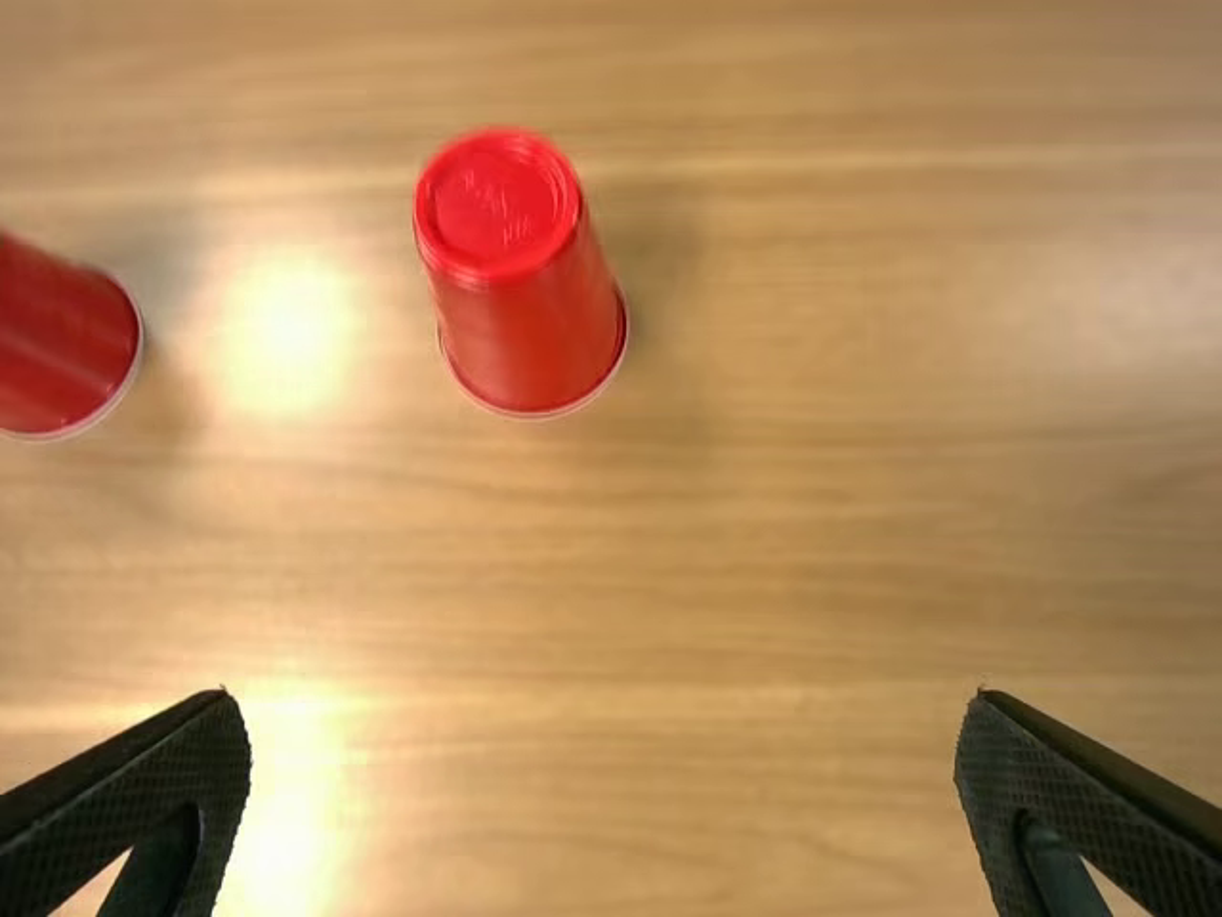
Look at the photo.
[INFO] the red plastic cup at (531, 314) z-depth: 11.4 in.
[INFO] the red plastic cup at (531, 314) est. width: 2.7 in.
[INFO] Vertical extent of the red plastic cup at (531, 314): 4.5 in.
